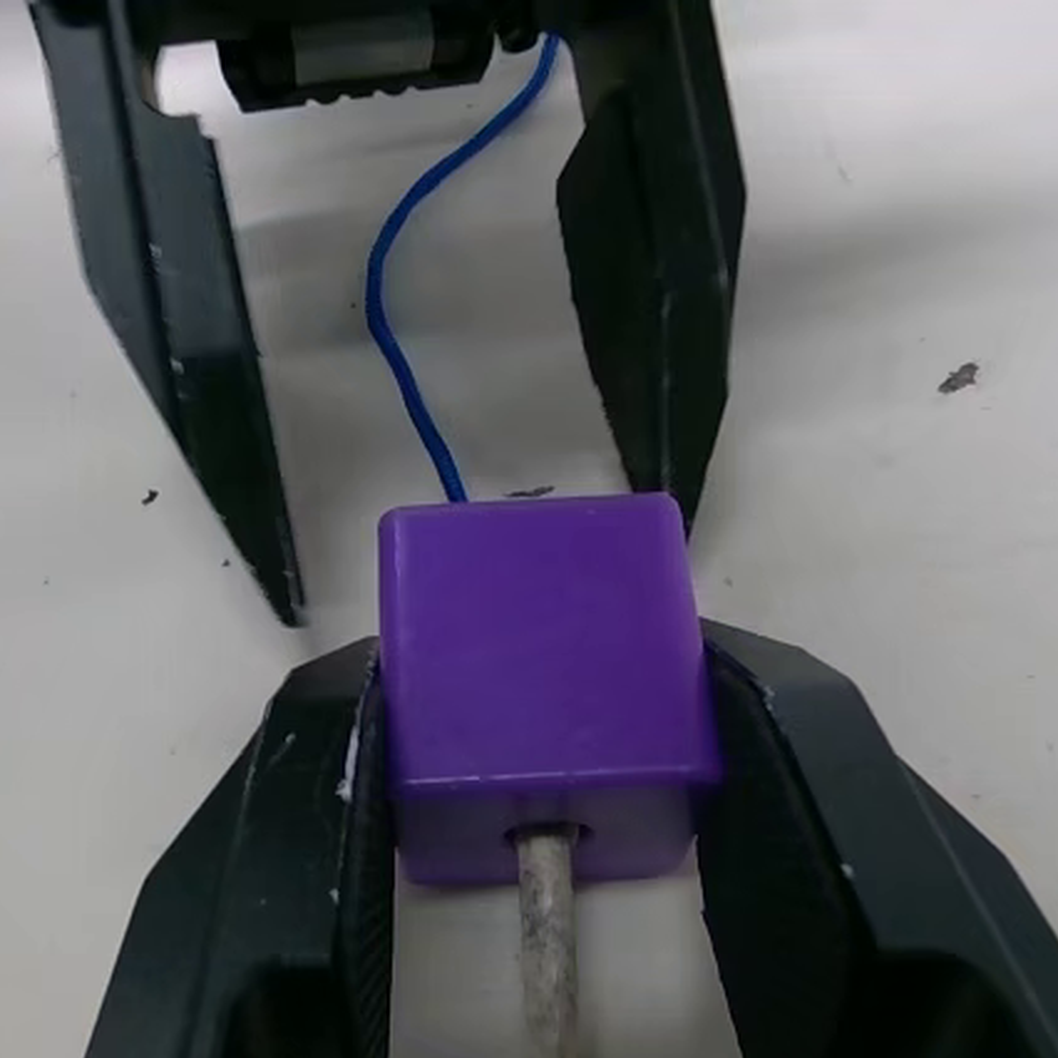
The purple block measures 3 centimeters across.
